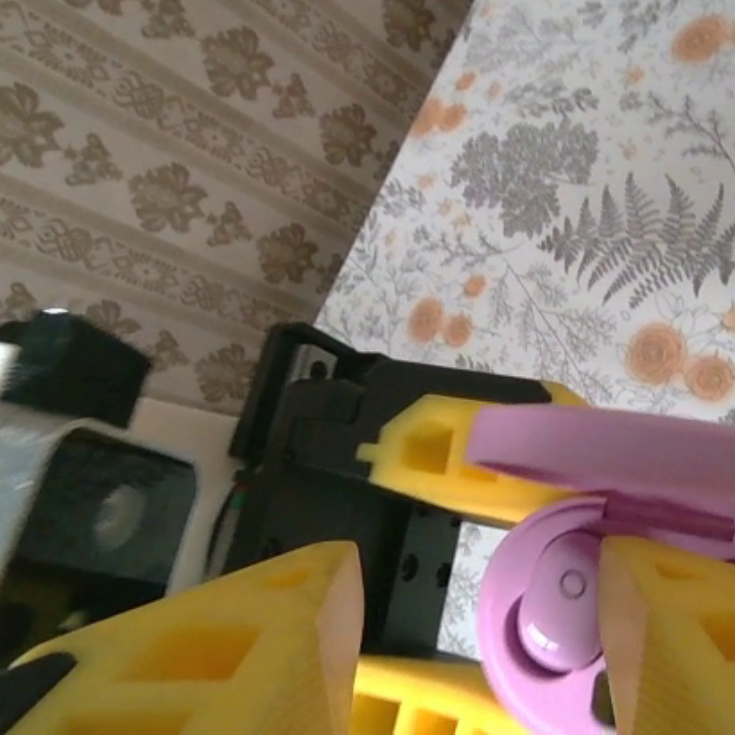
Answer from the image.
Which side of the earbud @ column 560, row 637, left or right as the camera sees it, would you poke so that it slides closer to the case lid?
left
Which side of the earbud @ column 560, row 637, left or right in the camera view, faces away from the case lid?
left
